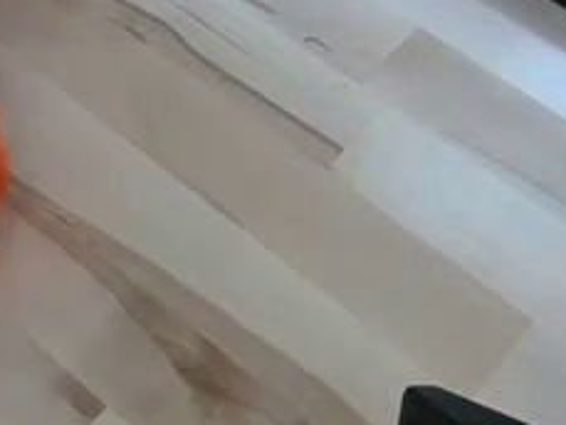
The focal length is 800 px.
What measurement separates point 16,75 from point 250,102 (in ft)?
0.333

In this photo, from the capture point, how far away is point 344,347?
305 millimetres

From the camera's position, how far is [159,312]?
29.9 cm

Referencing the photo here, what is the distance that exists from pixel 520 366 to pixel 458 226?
0.059 meters

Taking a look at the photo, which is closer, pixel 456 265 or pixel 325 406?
pixel 325 406

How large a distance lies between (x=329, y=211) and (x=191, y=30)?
0.105m

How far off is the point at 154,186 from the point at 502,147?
0.144m

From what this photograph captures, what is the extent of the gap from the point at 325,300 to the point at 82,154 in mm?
113

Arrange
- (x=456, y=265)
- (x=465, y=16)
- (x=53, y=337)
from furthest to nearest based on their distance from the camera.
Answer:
(x=465, y=16) > (x=456, y=265) > (x=53, y=337)

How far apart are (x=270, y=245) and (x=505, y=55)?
14.2 centimetres

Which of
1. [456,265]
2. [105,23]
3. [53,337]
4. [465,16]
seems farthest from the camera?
[465,16]

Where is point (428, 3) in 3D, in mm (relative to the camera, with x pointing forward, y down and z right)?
(394, -92, 62)

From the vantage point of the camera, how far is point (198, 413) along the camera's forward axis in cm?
28.3

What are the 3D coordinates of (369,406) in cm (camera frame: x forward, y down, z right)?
(29.6, 6.9, 3.0)

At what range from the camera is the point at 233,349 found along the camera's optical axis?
11.72 inches

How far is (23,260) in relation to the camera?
300mm

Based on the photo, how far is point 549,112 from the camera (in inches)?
14.68

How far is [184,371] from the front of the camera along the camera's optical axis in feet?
0.951

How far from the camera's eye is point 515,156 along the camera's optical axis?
35.9cm

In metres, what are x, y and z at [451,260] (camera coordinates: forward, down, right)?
(0.331, 0.019, 0.062)

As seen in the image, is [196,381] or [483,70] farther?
[483,70]

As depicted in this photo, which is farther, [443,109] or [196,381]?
[443,109]

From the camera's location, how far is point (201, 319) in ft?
0.987
